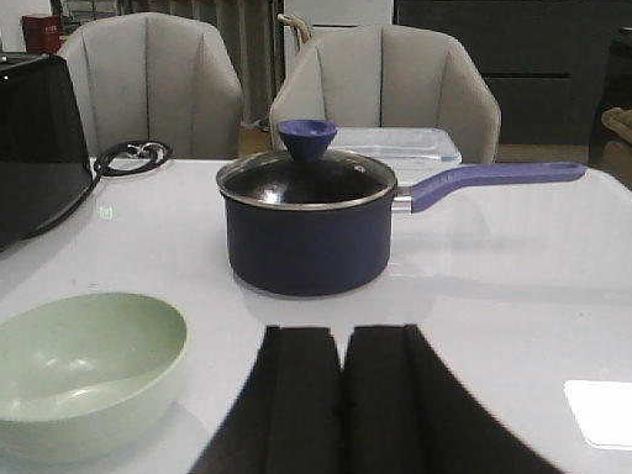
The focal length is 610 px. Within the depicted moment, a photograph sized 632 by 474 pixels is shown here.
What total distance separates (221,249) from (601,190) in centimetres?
51.2

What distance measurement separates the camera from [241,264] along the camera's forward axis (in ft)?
1.855

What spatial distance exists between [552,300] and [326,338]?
18.95 inches

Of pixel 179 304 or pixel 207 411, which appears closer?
pixel 207 411

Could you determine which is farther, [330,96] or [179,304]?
[330,96]

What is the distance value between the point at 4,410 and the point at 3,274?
0.217 m

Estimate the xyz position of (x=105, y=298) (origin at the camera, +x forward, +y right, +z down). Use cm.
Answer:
(44.8, -15.2, 4.4)

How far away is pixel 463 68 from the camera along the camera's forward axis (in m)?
1.277

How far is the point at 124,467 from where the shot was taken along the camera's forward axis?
0.373m

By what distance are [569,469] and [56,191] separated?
1.962 ft

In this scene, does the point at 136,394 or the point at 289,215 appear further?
the point at 289,215

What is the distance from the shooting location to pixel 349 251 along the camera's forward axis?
0.534m

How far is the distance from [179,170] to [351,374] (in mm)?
811

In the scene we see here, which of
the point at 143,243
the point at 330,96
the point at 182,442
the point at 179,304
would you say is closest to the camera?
the point at 182,442

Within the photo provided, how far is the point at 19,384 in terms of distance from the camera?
1.415 feet

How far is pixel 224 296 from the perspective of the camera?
55.1 centimetres

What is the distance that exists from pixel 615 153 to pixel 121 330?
155.9 cm

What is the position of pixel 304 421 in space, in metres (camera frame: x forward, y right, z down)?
(0.088, -0.002, 0.026)

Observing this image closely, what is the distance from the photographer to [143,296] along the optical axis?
44.3cm

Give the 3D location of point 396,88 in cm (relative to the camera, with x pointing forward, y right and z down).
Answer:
(136.4, 18.4, -33.8)

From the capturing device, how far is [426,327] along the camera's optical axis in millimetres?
504

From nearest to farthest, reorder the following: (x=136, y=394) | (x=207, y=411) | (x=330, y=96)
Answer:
(x=136, y=394), (x=207, y=411), (x=330, y=96)

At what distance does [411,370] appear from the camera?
0.335ft
